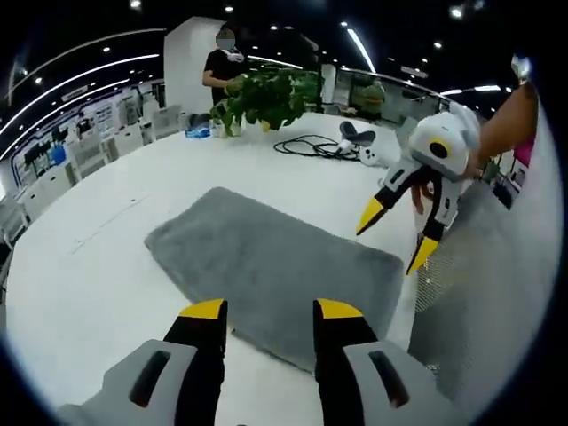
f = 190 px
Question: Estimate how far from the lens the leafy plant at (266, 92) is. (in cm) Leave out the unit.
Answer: 54.9

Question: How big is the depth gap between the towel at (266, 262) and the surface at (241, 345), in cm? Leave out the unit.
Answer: 9.0

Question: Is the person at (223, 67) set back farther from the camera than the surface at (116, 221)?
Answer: Yes

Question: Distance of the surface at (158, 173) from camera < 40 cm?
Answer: No

